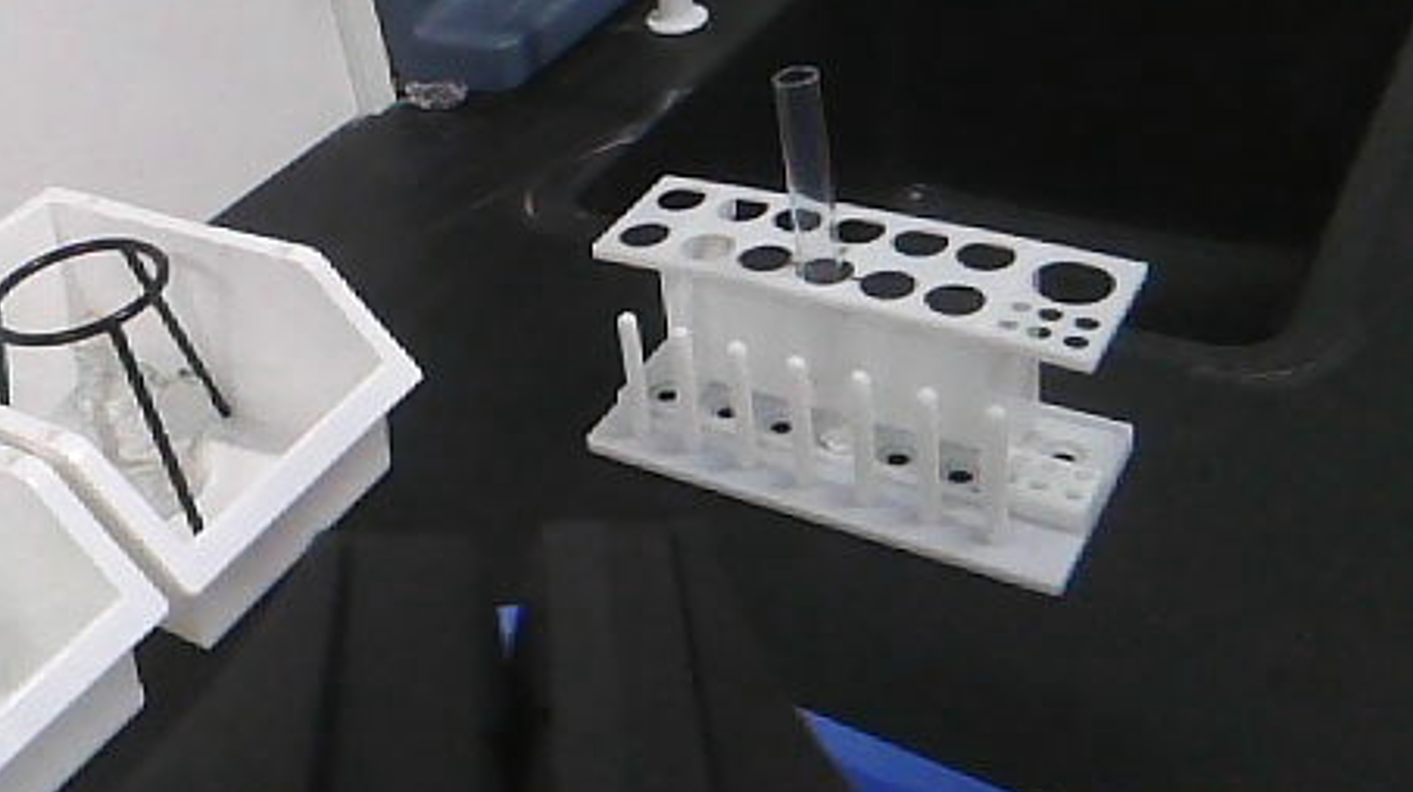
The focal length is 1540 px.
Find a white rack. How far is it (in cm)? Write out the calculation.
Location: (859, 388)
Edges: (823, 523), (891, 213)
Span in pixels = sqrt((891 - 823)^2 + (523 - 213)^2) = 317 px
True span: about 13.8 cm
Depth = focal length * true span / span in pixels = 1540 * 13.8 / 317 = 67.0 cm
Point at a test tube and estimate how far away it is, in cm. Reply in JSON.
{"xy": [796, 88], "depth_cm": 67.1}
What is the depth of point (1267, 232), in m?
1.004
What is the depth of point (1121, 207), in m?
1.089
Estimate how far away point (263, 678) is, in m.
0.097
